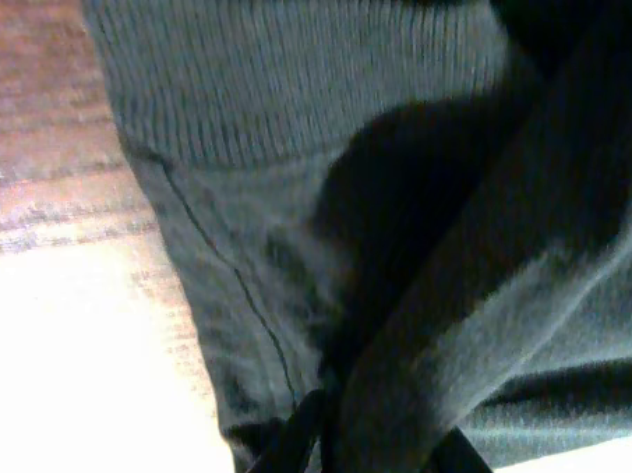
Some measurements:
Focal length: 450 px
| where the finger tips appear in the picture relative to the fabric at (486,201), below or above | Below. |
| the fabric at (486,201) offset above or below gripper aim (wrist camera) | Up by 4.3 centimeters. |
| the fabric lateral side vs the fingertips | Right. |
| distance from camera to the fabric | 8.5 centimeters. |
